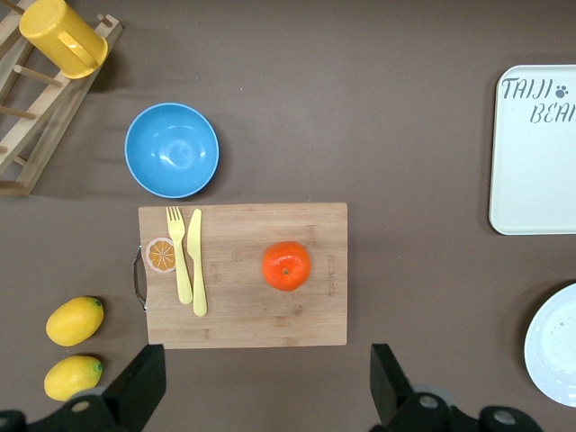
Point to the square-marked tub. No square-marked tub visible
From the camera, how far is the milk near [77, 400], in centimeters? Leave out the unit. Milk not visible
